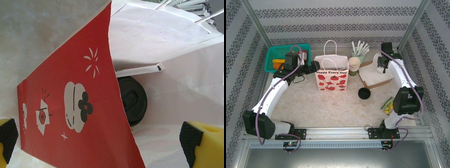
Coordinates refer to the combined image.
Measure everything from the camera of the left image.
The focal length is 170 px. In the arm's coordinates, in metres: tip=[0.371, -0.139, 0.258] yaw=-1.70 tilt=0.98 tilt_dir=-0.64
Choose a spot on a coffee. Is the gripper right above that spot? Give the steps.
Coffee: pixel (133, 100)
Spot straight below the gripper: (98, 128)
Error right in the image ≈ 0.155 m
Error up in the image ≈ 0.045 m
Image right, in the arm's axes = (cos(yaw), sin(yaw)) = (cos(-1.70), sin(-1.70)) = (-0.129, -0.992)
Image up, in the arm's axes = (-sin(yaw), cos(yaw)) = (0.992, -0.129)
Move = error right · image right + error up · image up = 0.155 · (-0.129, -0.992) + 0.045 · (0.992, -0.129) = (0.025, -0.160) m
New position = tip + move = (0.371, -0.139) + (0.025, -0.160) = (0.396, -0.299) m
Distance to move = √(0.025² + (-0.160)²) = 0.162 m
Lined up (within 0.02 m)? 0.162 ≥ 0.02, so no
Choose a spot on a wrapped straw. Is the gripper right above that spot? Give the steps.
Wrapped straw: pixel (138, 70)
Spot straight below the gripper: (98, 128)
Error right in the image ≈ 0.159 m
Error up in the image ≈ 0.095 m
Image right, in the arm's axes = (cos(yaw), sin(yaw)) = (cos(-1.70), sin(-1.70)) = (-0.129, -0.992)
Image up, in the arm's axes = (-sin(yaw), cos(yaw)) = (0.992, -0.129)
Move = error right · image right + error up · image up = 0.159 · (-0.129, -0.992) + 0.095 · (0.992, -0.129) = (0.074, -0.170) m
New position = tip + move = (0.371, -0.139) + (0.074, -0.170) = (0.445, -0.309) m
Distance to move = √(0.074² + (-0.170)²) = 0.185 m
Lined up (within 0.02 m)? 0.185 ≥ 0.02, so no
